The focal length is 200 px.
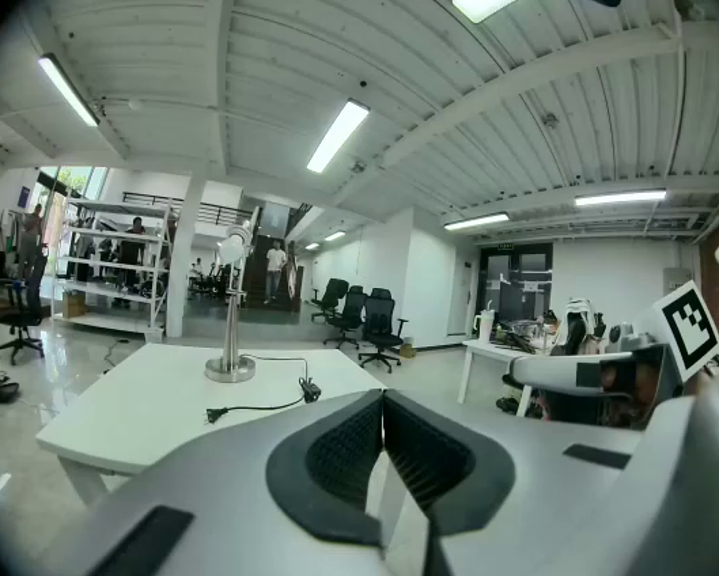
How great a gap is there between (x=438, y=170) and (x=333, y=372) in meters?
2.92

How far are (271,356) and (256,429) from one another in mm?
754

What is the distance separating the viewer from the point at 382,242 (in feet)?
13.93

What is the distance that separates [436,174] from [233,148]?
2975 mm

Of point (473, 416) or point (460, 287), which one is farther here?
point (460, 287)

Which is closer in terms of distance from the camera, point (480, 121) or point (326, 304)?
point (480, 121)

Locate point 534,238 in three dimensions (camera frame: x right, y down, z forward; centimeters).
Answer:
(363.9, -107.3, 336.4)

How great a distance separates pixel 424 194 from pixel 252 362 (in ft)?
11.55

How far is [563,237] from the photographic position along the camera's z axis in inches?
111.76

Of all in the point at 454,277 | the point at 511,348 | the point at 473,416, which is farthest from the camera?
the point at 454,277

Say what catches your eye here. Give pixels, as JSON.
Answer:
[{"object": "white table", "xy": [121, 416]}]

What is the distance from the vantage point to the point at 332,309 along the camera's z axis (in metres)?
4.47

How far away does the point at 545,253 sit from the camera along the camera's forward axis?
3.37 m

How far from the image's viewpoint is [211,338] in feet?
9.52

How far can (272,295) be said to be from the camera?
4.96 meters

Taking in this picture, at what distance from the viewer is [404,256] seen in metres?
3.71

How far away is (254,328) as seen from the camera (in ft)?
11.27

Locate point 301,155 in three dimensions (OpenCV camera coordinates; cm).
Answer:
(-85.9, -188.7, 262.0)
